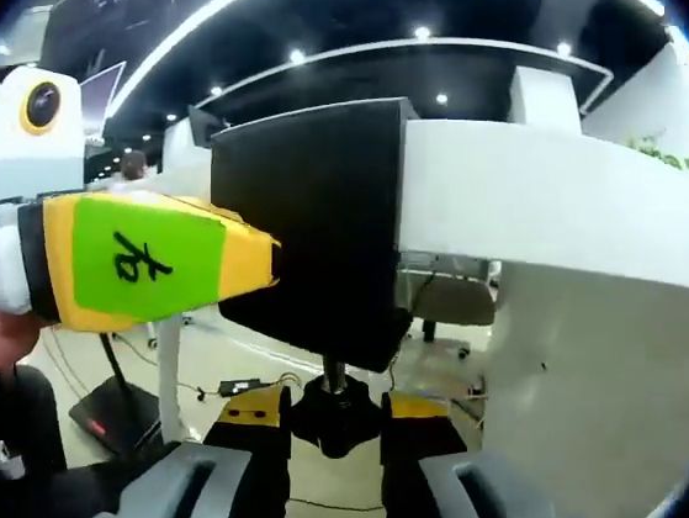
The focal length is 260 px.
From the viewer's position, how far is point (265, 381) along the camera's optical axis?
3.289 feet

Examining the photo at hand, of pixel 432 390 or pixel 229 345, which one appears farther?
pixel 229 345

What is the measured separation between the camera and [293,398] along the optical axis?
0.905 m

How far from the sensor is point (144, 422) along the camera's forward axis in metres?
0.540

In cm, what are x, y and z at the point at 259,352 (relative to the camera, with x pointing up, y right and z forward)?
(-48.1, -44.0, 123.8)

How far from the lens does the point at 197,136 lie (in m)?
1.571

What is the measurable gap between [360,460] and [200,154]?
4.989 meters

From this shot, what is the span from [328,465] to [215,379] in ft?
2.143

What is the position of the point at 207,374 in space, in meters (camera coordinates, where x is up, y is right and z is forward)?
(-0.528, -0.628, 0.993)

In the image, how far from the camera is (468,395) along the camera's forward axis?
89.2 centimetres

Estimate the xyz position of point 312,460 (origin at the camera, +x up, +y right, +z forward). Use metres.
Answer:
(-0.619, -0.096, 0.620)

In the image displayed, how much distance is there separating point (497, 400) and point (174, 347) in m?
1.002

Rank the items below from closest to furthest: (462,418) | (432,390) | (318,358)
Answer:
(462,418) → (432,390) → (318,358)

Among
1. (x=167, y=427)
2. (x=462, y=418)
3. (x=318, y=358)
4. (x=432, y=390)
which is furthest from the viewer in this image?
(x=318, y=358)

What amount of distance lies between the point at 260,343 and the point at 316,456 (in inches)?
31.38

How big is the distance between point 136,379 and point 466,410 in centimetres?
144.3

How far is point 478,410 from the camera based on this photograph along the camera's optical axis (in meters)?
0.795

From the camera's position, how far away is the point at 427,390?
958 millimetres

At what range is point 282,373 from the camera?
1.081 metres

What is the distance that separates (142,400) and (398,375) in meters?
1.083

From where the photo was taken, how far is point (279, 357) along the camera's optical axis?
1.208m

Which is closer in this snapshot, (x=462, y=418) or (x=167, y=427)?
(x=167, y=427)
